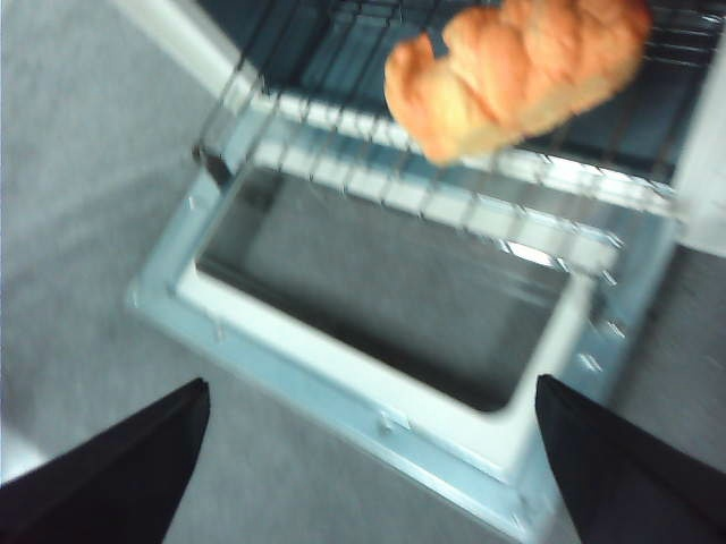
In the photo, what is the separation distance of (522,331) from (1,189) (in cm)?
51.1

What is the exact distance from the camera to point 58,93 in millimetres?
522

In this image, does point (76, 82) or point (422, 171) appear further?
point (76, 82)

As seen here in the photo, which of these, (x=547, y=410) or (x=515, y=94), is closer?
(x=547, y=410)

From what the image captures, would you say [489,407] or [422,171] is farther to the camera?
[422,171]

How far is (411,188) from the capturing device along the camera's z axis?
303mm

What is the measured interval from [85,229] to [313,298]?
0.236 m

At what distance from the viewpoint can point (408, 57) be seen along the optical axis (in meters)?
0.217

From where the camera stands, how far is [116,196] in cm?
44.1

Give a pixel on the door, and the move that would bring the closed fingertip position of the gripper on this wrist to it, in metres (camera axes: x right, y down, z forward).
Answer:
[342,375], offset (-0.017, 0.026, 0.148)

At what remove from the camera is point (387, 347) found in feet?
1.020

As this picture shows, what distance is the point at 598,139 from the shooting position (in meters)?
0.280

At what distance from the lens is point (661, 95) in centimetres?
27.7

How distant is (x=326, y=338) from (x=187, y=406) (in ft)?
0.578

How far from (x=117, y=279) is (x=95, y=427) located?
0.372 ft

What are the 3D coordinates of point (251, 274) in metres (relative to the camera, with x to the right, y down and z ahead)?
(-0.086, 0.003, 0.365)

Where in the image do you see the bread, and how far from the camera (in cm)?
[516, 68], 19.7 cm

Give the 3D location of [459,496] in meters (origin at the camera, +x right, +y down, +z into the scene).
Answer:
(0.039, 0.102, 0.231)

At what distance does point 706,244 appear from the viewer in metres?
0.233
